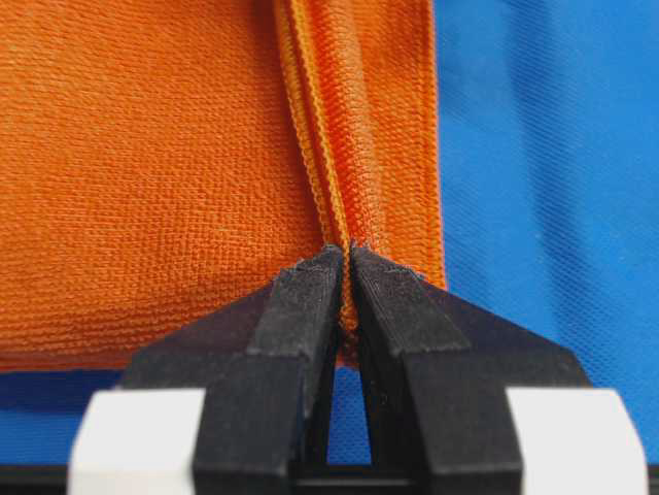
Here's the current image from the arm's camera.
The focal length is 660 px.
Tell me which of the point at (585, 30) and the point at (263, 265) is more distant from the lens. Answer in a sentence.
Checking the point at (585, 30) against the point at (263, 265), the farther from the camera turns out to be the point at (585, 30).
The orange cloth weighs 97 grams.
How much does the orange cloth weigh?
The orange cloth weighs 97 grams.
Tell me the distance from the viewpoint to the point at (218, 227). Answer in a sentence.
From the viewpoint of this photo, the point at (218, 227) is 17.9 cm away.
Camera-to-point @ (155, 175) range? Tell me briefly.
The depth at the point @ (155, 175) is 18.4 cm.
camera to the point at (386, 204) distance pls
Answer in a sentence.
From the viewpoint of this photo, the point at (386, 204) is 17.9 cm away.
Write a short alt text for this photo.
A dark two-fingered gripper pinches the edge of an orange cloth lying on a blue surface.
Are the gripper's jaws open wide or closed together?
The jaws are nearly closed together, with their tips pinching the cloth.
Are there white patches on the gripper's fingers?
Yes, on both fingers.
